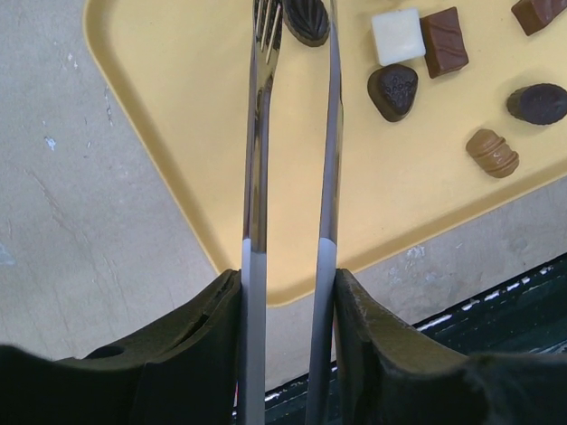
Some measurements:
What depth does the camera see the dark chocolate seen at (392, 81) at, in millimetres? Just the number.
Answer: 226
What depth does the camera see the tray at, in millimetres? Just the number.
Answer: 227
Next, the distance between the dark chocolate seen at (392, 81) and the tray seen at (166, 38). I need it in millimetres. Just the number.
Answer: 135
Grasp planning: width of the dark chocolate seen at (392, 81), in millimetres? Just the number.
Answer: 28
